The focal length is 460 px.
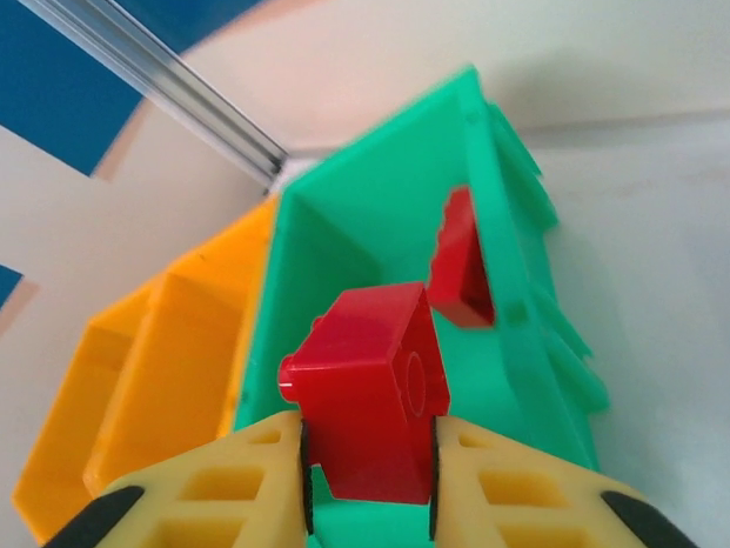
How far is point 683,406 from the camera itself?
154 mm

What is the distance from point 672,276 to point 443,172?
108mm

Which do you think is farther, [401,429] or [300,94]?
[300,94]

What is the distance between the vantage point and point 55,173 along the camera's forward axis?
0.42 metres

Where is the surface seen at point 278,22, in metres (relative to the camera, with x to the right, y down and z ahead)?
(-0.060, -0.172, 0.315)

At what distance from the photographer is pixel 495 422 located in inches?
7.51

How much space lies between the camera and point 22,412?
0.43 m

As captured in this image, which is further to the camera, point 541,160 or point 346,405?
point 541,160

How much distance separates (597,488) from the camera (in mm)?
64

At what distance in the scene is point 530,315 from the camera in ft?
0.40

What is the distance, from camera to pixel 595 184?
220mm

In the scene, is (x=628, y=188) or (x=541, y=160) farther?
(x=541, y=160)

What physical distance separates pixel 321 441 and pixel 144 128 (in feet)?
1.55

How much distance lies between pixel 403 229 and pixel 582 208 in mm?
93

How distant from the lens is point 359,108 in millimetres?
364

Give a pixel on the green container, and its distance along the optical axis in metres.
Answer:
(343, 215), 0.258 metres

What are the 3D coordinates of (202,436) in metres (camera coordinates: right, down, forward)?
(-0.101, 0.101, 0.286)

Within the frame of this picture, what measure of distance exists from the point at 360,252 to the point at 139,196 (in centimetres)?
30.9

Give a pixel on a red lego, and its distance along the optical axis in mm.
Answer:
(369, 398), 77 mm
